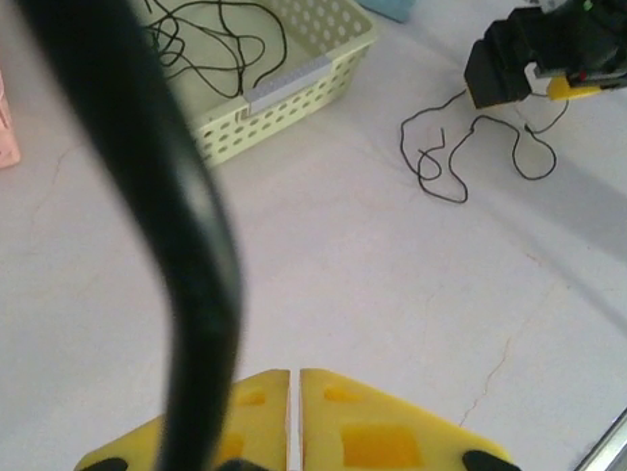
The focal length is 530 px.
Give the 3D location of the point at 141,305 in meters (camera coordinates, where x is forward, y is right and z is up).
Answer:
(0.370, -0.121, -0.048)

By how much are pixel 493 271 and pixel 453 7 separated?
0.324 meters

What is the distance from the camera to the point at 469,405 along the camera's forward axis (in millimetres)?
380

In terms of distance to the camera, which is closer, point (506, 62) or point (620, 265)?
point (506, 62)

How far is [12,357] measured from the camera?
13.33 inches

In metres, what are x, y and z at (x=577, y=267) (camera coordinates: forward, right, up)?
(0.451, 0.218, -0.026)

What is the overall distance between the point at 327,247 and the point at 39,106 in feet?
0.885

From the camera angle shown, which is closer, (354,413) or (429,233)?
(354,413)

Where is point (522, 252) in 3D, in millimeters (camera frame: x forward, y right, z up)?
(448, 172, -13)

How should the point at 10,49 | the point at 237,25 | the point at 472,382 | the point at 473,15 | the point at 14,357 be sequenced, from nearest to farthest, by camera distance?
the point at 14,357, the point at 472,382, the point at 10,49, the point at 237,25, the point at 473,15

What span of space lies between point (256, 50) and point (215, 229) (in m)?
0.497

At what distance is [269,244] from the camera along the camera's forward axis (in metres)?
0.410

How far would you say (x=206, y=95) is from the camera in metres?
0.464

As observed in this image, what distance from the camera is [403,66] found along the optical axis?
528 millimetres

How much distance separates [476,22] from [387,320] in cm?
37.3

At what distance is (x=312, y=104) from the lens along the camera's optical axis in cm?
46.3

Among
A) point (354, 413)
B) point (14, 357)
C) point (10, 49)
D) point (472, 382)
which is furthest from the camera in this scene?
point (10, 49)

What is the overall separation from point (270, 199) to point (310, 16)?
0.185 meters

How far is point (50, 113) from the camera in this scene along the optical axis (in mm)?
430

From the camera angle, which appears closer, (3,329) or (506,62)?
(3,329)

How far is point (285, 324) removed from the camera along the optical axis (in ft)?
1.256

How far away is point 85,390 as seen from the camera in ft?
1.109

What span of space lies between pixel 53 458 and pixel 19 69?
0.322m
